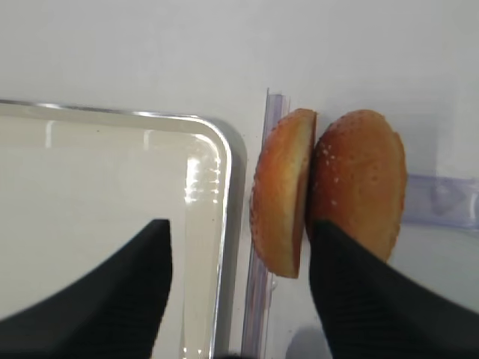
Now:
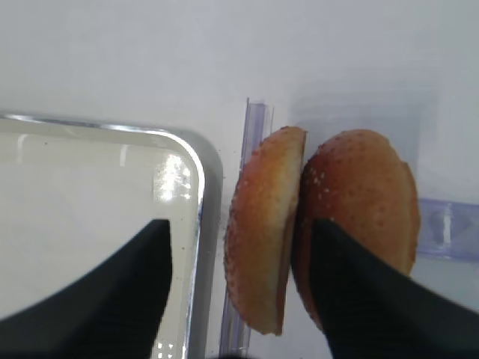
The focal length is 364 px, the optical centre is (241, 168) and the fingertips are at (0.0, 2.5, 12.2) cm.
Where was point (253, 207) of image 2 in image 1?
[272, 168]
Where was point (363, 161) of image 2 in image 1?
[361, 132]
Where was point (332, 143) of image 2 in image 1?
[338, 121]
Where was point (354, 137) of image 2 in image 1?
[355, 114]
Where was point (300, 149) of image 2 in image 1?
[311, 124]
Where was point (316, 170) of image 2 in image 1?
[325, 143]
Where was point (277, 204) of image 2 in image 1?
[292, 164]
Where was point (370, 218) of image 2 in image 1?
[366, 174]
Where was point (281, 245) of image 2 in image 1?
[295, 194]
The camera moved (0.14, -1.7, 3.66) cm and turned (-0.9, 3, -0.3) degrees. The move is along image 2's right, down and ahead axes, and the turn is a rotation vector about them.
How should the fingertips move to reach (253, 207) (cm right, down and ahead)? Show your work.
In image 1: (272, 168)
Lens distortion: small
With the camera's turn undone = (272, 168) rotated by (0.9, -3, 0.3) degrees = (253, 162)
Shift in y = 162 - 207 = -45 px
Pixels from centre = 162 - 168 = -6 px
Depth = (focal length * move down - pixels from centre * move ahead) / shift = (364 * (-1.7) - (-6) * 3.66) / (-45) = (-618.8 - (-21.96)) / (-45) = -596.84 / (-45) = 13.3 cm
Right of the camera = (x - centre x) * depth / focal length = (253 - 241) * 13.3 / 364 = 0.4 cm
Down from the camera = (y - centre y) * depth / focal length = (207 - 168) * 13.3 / 364 = 1.4 cm
From the fingertips = (right, down, depth) - fingertips = (0.4, 1.4, 13.3) - (0.0, 2.5, 12.2) = (0.4, -1.1, 1.1) cm
Would closing now pinch that exact spot? maybe
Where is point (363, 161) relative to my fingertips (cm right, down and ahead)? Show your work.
In image 1: (361, 132)
Lens distortion: small
With the camera's turn undone = (361, 132) rotated by (0.9, -3, 0.3) degrees = (341, 127)
Shift in y = 127 - 161 = -34 px
Pixels from centre = 127 - 168 = -41 px
Depth = (focal length * move down - pixels from centre * move ahead) / shift = (364 * (-1.7) - (-41) * 3.66) / (-34) = (-618.8 - (-150.06)) / (-34) = -468.74 / (-34) = 13.8 cm
Right of the camera = (x - centre x) * depth / focal length = (363 - 241) * 13.8 / 364 = 4.6 cm
Down from the camera = (y - centre y) * depth / focal length = (161 - 168) * 13.8 / 364 = -0.3 cm
From the fingertips = (right, down, depth) - fingertips = (4.6, -0.3, 13.8) - (0.0, 2.5, 12.2) = (4.6, -2.8, 1.6) cm
Would closing now pinch that exact spot? no
